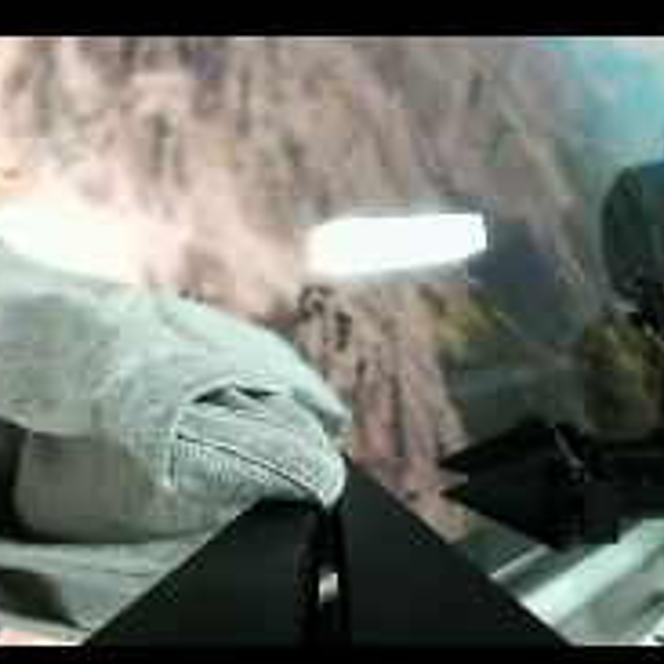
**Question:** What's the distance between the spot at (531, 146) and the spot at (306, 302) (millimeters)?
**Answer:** 382

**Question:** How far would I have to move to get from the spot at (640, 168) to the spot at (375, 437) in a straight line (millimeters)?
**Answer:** 599

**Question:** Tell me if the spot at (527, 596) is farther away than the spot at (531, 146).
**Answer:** No

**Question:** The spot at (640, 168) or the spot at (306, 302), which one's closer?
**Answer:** spot at (306, 302)

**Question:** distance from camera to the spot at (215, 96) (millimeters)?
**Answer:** 601

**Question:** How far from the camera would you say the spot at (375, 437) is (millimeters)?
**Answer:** 667

